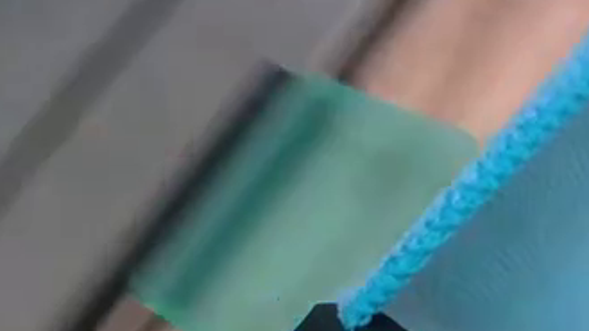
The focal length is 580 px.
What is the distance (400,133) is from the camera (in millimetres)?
542

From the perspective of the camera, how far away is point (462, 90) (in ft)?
1.856

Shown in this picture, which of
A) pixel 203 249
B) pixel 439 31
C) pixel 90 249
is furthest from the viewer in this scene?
pixel 90 249

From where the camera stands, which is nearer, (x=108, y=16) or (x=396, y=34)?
(x=396, y=34)

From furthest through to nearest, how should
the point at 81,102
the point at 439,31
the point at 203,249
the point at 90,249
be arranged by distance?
the point at 81,102, the point at 90,249, the point at 439,31, the point at 203,249

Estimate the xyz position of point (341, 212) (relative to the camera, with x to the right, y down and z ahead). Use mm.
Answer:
(43, 44, 537)

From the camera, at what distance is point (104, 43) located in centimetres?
218.7

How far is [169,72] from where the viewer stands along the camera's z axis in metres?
2.003

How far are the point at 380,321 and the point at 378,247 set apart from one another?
42.2 centimetres

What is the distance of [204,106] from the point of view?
6.139 feet

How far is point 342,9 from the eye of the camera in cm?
189.2

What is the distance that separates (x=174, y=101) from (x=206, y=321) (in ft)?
4.865

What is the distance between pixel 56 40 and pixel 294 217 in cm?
203.9

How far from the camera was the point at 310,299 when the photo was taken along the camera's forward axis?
50.1 centimetres

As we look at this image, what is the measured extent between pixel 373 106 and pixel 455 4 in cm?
17.7

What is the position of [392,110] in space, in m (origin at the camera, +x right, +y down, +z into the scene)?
(0.085, -0.047, 0.512)

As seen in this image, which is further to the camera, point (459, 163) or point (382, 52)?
point (382, 52)

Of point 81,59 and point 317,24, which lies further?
point 81,59

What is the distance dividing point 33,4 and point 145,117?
0.944 m

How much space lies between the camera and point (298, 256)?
52.7 centimetres

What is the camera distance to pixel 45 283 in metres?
1.722

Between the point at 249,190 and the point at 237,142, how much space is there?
0.242 ft

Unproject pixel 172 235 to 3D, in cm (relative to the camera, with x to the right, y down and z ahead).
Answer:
(-11.9, 6.8, 55.9)
